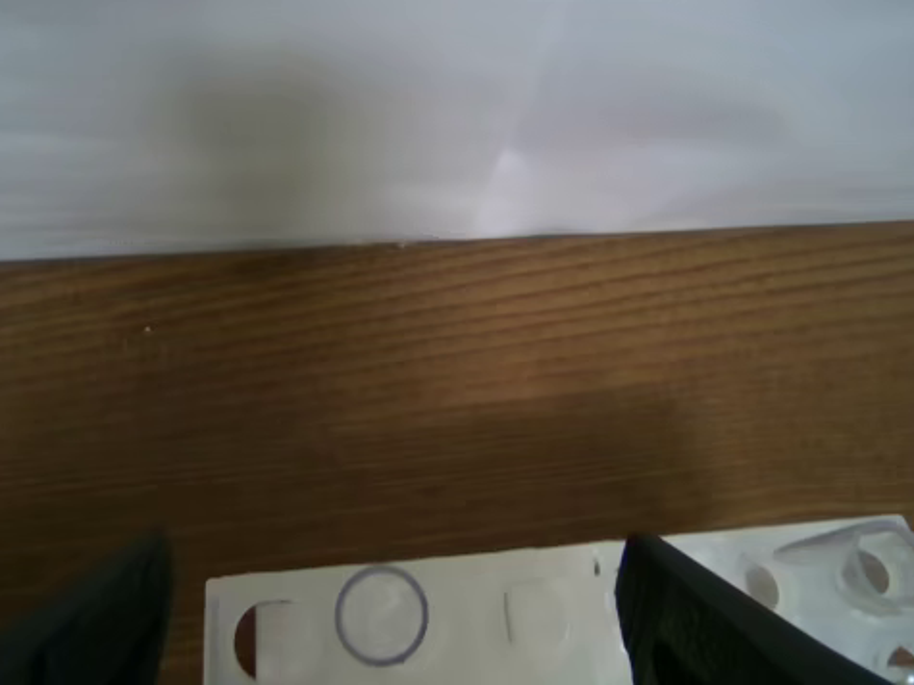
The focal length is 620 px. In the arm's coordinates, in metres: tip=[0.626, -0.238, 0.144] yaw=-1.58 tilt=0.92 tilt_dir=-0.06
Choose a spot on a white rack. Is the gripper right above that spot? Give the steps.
White rack: at (530, 612)
Where the gripper would land: (377, 595)
Error right in the image: about 0.037 m
Error up in the image: about -0.003 m
Image right, in the arm's axes = (cos(yaw), sin(yaw)) = (cos(-1.58), sin(-1.58)) = (-0.009, -1.000)
Image up, in the arm's axes = (-sin(yaw), cos(yaw)) = (1.000, -0.009)
Move = error right * image right + error up * image up = 0.037 * (-0.009, -1.000) + (-0.003) * (1.000, -0.009) = (-0.003, -0.037) m
Goal = tip + move = (0.626, -0.238) + (-0.003, -0.037) = (0.623, -0.275) m
Distance to move = sqrt((-0.003)^2 + (-0.037)^2) = 0.037 m
Lined up (within 0.02 m)? 0.037 >= 0.02, so no
